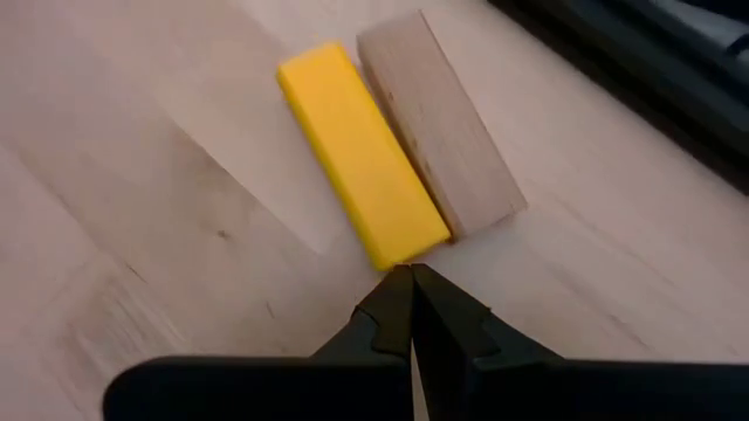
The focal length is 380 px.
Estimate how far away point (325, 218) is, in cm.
12.9
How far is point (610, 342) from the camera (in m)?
0.120
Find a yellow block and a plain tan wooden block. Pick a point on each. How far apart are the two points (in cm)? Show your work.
Yellow block: at (389, 205), depth ~ 11.6 cm
Plain tan wooden block: at (442, 135), depth ~ 12.0 cm
Difference across the image ~ 2.8 cm
Depth difference = 12.0 - 11.6 = 0.4 cm
Distance = sqrt(difference across the image**2 + depth difference**2) = sqrt(2.8**2 + 0.4**2) = 2.8 cm
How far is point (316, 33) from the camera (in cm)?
14.2
